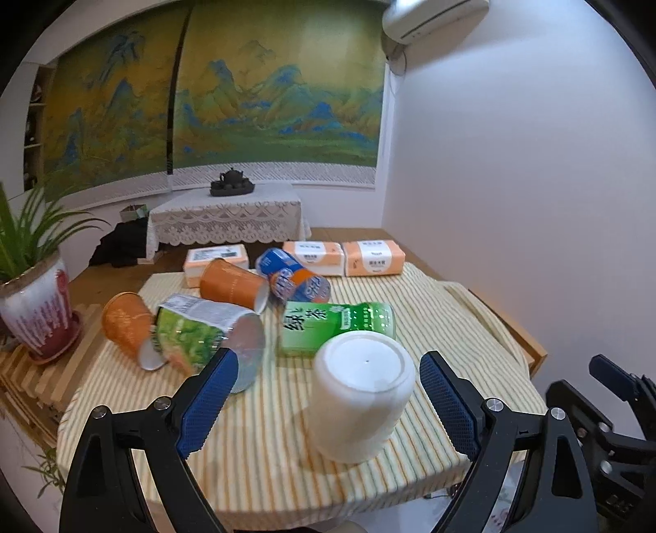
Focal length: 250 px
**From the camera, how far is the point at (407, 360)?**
166 mm.

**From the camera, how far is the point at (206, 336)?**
193 mm.

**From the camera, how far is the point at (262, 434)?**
193 mm.

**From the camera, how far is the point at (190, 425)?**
61 mm.

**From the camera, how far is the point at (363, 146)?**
1666 mm.

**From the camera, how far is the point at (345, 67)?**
1337 mm.

